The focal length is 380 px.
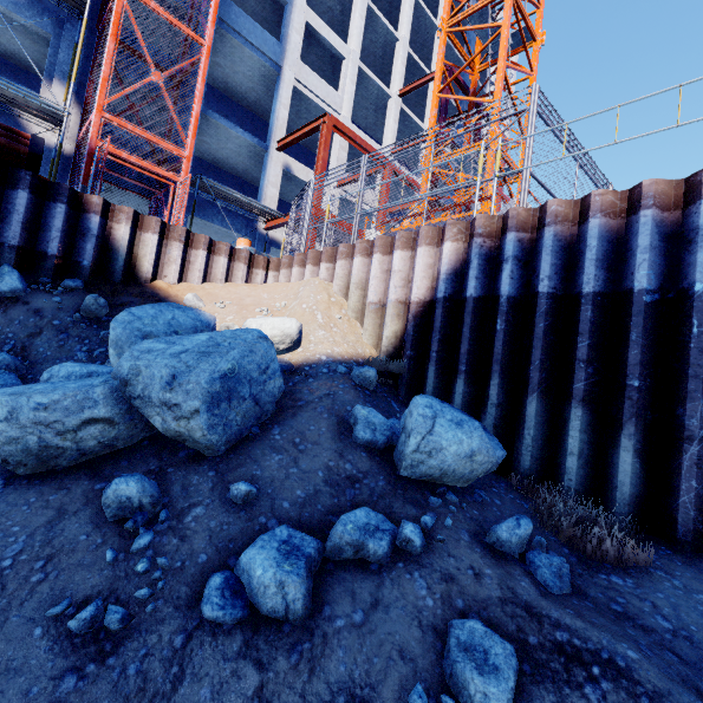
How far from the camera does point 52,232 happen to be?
653cm

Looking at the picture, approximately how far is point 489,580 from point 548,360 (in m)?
2.91

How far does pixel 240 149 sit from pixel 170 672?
2064cm

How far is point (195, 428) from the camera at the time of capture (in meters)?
3.36

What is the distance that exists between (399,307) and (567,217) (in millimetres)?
2750

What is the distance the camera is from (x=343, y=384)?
503cm

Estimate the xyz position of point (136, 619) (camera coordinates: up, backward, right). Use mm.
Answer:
(-1591, -2302, -1275)

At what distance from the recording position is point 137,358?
350cm

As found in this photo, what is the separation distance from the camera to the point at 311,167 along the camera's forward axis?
81.8ft

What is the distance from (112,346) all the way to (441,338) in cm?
446

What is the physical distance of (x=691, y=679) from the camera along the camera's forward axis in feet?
7.00

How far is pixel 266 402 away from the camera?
4146 millimetres

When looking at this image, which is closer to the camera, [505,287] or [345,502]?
[345,502]

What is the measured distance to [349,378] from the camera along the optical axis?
5266 millimetres

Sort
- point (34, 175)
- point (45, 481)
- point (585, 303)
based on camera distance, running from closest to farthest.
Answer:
point (45, 481) < point (585, 303) < point (34, 175)

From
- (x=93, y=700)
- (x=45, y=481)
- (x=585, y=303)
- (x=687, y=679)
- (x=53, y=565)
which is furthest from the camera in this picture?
(x=585, y=303)

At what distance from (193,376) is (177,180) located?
11774 millimetres

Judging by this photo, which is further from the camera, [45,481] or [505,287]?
[505,287]

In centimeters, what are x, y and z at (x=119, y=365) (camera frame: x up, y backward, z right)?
(-12, -345, -208)

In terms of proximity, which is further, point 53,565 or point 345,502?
point 345,502

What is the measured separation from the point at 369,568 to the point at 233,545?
0.99 metres

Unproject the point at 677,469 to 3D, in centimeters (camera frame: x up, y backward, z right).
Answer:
(-115, -364, 319)

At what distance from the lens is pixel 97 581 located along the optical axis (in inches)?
95.9
